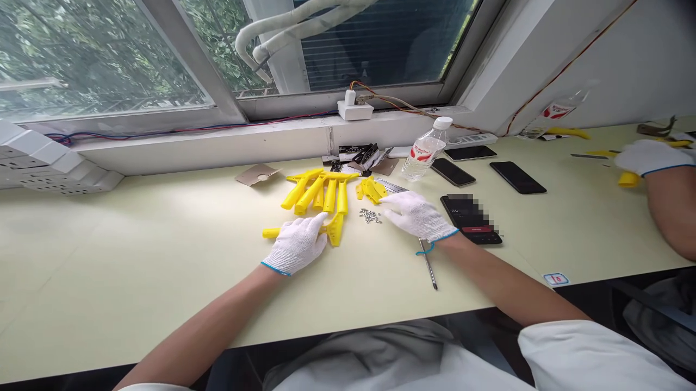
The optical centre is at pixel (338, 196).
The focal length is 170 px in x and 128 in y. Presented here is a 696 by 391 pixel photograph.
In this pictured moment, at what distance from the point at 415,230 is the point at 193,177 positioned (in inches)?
27.65

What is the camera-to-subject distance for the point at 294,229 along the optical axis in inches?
14.20

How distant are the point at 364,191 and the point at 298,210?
19.3cm

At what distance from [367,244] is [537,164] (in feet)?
2.142

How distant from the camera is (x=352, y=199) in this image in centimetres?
48.2

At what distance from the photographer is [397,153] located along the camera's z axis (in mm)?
584

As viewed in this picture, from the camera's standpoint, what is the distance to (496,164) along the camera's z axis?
557mm

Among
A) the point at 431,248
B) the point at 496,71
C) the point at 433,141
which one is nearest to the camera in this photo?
the point at 431,248

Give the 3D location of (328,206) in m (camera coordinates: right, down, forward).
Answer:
(-0.026, 0.035, 0.436)

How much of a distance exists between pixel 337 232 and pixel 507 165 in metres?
0.614

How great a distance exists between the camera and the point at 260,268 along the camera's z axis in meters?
0.320

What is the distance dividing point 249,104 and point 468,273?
78.3 cm

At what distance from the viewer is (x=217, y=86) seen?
0.445m

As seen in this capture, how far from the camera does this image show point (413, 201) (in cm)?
35.2

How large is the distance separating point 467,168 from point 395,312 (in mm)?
555

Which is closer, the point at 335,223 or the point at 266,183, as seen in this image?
the point at 335,223

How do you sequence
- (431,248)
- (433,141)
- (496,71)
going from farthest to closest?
(496,71), (433,141), (431,248)

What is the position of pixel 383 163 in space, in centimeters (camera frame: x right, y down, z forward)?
(15.0, -14.8, 57.8)

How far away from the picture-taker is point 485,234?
15.39 inches

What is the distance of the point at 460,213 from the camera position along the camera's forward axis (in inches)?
17.10

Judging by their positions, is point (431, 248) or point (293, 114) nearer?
point (431, 248)

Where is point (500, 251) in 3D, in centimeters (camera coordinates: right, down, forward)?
(35.6, 15.9, 37.9)
